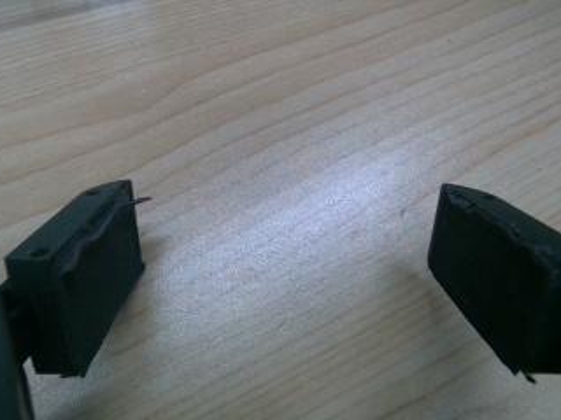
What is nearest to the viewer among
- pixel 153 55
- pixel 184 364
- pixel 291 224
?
pixel 184 364

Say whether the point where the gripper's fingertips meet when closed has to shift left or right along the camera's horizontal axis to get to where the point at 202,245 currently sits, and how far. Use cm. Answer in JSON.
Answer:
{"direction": "left", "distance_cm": 2.6}

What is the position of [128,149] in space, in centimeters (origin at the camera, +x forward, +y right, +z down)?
(11.7, -4.7, -1.9)

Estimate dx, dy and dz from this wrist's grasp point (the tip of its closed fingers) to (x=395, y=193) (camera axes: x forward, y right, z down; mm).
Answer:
(10, 32, -7)

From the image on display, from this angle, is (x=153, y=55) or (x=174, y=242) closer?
(x=174, y=242)

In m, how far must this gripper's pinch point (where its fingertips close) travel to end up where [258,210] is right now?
0.011

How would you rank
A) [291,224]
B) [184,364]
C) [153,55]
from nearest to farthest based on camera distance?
[184,364] < [291,224] < [153,55]

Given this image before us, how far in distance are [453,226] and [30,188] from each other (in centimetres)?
11.4

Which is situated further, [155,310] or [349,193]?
[349,193]

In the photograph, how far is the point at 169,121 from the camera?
0.123m

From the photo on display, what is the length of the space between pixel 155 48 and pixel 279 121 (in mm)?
55

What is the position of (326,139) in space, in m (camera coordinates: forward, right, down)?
(0.128, 0.015, -0.024)

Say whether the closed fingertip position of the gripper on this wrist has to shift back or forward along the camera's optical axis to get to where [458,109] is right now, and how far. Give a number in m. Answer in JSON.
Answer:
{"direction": "forward", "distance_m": 0.029}

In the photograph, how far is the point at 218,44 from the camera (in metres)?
0.140

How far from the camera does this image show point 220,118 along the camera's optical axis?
12.6 centimetres

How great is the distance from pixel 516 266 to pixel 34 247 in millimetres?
86

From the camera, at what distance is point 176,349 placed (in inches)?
3.69

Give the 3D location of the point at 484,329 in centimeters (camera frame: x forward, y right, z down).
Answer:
(8.2, 4.3, 2.6)

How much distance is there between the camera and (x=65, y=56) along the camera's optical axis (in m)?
0.129

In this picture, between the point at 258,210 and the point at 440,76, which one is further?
the point at 440,76

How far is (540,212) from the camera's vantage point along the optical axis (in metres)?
0.126

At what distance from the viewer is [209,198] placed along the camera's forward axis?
113mm

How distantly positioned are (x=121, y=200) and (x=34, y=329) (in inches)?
1.22

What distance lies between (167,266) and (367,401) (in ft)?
0.202

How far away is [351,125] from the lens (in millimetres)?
132

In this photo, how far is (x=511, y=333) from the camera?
0.248 ft

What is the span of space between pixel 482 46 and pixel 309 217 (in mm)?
110
